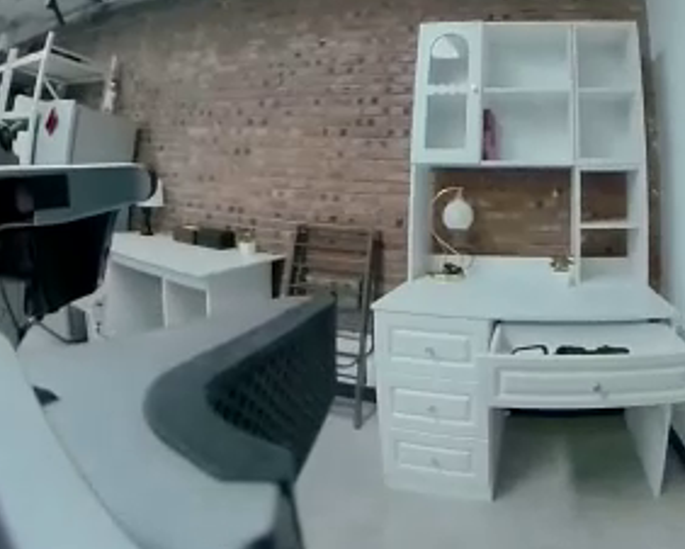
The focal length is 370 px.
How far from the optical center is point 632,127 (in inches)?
45.97

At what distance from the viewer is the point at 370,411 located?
2221 millimetres

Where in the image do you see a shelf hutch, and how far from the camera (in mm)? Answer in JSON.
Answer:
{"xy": [525, 122], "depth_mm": 1526}

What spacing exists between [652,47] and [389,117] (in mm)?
1530

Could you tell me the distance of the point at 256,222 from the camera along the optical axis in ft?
8.05

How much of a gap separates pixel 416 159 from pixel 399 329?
727 millimetres

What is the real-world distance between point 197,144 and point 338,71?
1163 mm

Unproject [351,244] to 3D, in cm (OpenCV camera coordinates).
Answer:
(4.4, -16.6, 217.7)

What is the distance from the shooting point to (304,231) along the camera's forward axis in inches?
89.94

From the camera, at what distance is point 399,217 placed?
6.620 feet

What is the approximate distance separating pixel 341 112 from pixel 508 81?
39.06 inches

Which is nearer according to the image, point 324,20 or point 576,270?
point 576,270

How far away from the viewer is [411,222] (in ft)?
5.43

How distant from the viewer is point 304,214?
89.90 inches

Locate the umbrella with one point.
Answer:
(567, 351)

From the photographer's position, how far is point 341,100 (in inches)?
80.50

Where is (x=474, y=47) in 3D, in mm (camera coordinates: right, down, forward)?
(524, -977, 1332)

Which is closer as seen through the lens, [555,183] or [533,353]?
[533,353]

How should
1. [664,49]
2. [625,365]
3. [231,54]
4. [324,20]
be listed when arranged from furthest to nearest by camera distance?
[231,54]
[324,20]
[664,49]
[625,365]
